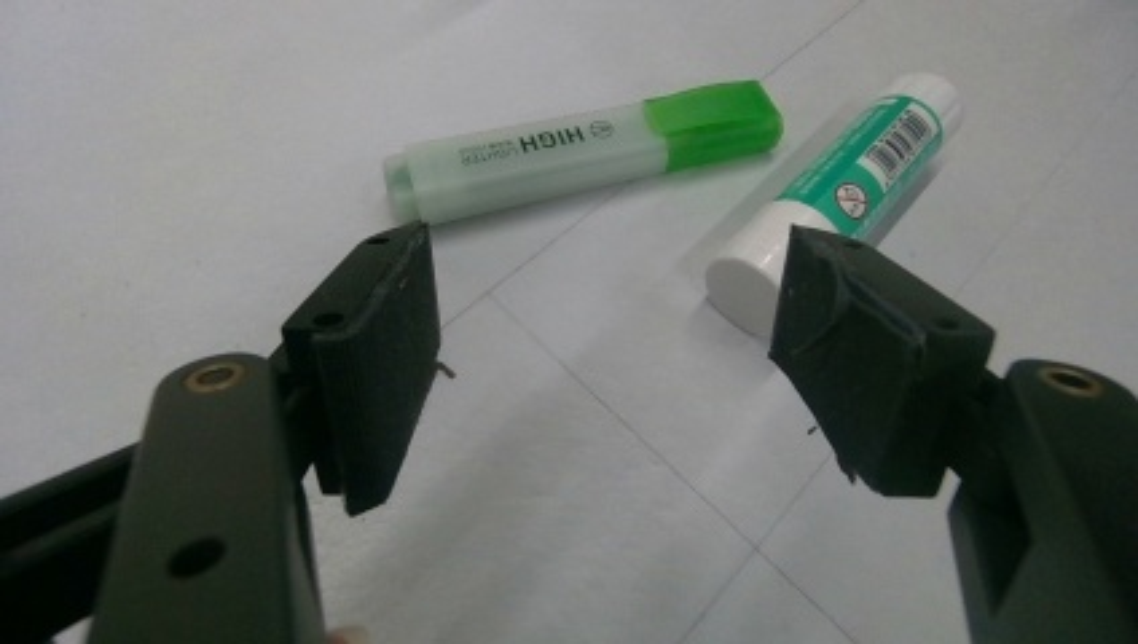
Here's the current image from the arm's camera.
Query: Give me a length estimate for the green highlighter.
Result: 12.0 centimeters.
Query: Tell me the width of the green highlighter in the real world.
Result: 2.1 centimeters.
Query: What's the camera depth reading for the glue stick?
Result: 14.9 centimeters.
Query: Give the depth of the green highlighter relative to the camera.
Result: 16.9 centimeters.
